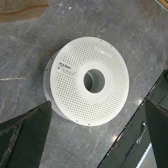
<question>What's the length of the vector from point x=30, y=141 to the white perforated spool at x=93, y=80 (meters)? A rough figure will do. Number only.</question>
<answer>0.32</answer>
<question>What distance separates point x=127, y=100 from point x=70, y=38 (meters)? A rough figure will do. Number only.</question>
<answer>0.25</answer>
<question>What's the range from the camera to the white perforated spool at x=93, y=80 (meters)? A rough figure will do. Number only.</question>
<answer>0.42</answer>
